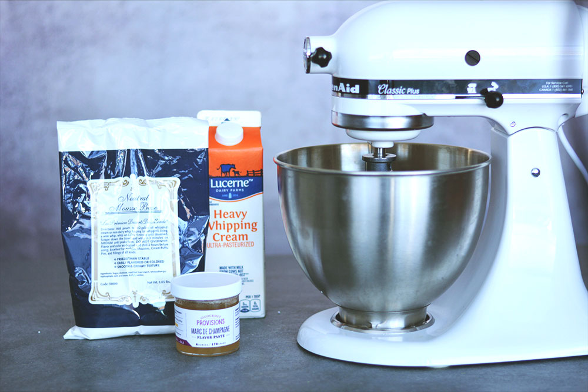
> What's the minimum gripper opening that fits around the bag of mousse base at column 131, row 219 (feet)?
0.5
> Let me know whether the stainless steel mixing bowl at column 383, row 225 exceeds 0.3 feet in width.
Yes
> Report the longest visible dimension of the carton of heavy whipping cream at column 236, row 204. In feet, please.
0.8
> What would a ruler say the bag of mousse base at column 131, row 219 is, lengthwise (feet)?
0.8
